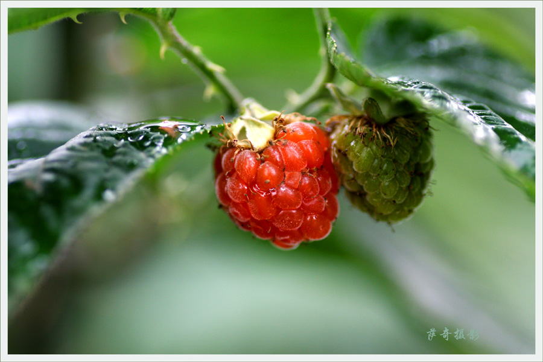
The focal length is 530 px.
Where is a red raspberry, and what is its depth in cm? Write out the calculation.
Pixel: (280, 186)
Edge pixels: (215, 176), (336, 194)
Size in pixels = sqrt((336 - 215)**2 + (194 - 176)**2) = 122 px
Real size ~ 1.4 cm
Depth = focal length * real size / size in pixels = 530 * 1.4 / 122 = 6.1 cm
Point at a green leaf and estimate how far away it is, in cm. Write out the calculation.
Pixel: (442, 101)
Edge pixels: (332, 31), (534, 155)
Size in pixels = sqrt((534 - 332)**2 + (155 - 31)**2) = 237 px
Real size ~ 2.4 cm
Depth = focal length * real size / size in pixels = 530 * 2.4 / 237 = 5.4 cm
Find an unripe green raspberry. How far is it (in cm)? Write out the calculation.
Pixel: (383, 163)
Edge pixels: (353, 115), (413, 210)
Size in pixels = sqrt((413 - 353)**2 + (210 - 115)**2) = 112 px
Real size ~ 1.3 cm
Depth = focal length * real size / size in pixels = 530 * 1.3 / 112 = 6.2 cm
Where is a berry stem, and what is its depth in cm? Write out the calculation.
Pixel: (193, 59)
Edge pixels: (122, 8), (241, 102)
Size in pixels = sqrt((241 - 122)**2 + (102 - 8)**2) = 152 px
Real size ~ 2.0 cm
Depth = focal length * real size / size in pixels = 530 * 2.0 / 152 = 7.0 cm
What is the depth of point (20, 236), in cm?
5.0
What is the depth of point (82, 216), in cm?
5.0
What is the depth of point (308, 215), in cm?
6.3
